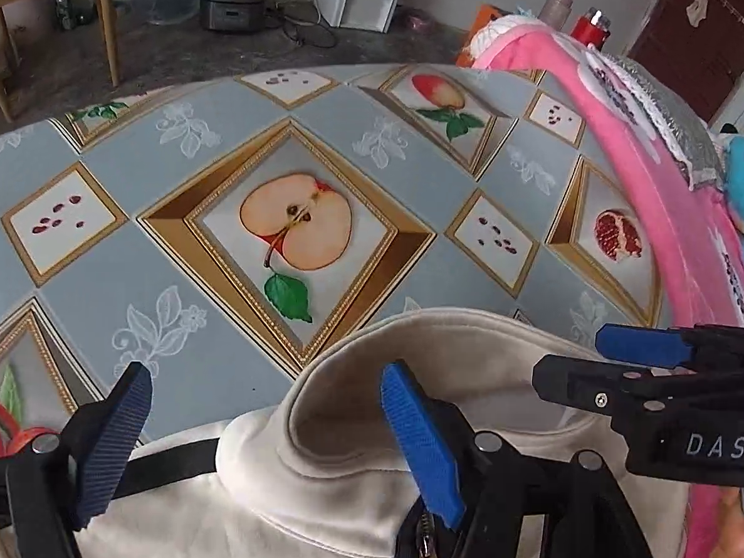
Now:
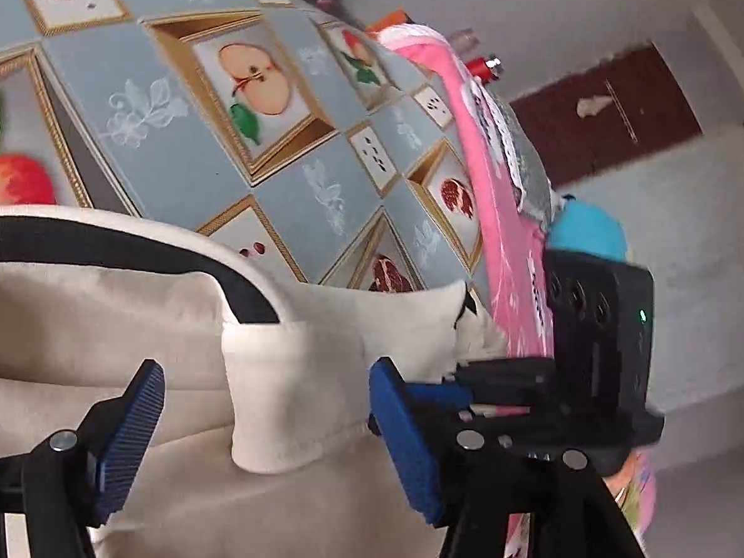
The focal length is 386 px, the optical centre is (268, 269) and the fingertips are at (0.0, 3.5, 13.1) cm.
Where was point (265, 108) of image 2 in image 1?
[316, 260]
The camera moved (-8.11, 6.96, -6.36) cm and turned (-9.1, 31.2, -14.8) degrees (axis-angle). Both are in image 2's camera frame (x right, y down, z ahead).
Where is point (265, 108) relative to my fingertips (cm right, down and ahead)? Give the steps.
In image 1: (316, 260)
Lens distortion: small
With the camera's turn undone = (316, 260) rotated by (9.1, -31.2, 14.8) degrees = (106, 178)
Parallax in x = 106 - 265 = -159 px
Pixels from centre = 106 - 268 = -162 px
Depth = (focal length × move right - pixels from centre × move ahead) / parallax = (386 × (-8.11) - (-162) × (-6.36)) / (-159) = (-3130.46 - 1030.32) / (-159) = -4160.78 / (-159) = 26.2 cm
Right of the camera ≈ -0.2 cm
Down from the camera ≈ -11.7 cm
Offset = (right, down, depth) - fingertips = (-0.2, -11.7, 26.2) - (0.0, 3.5, 13.1) = (-0.2, -15.2, 13.1) cm
Is that point where the fingertips would close? no
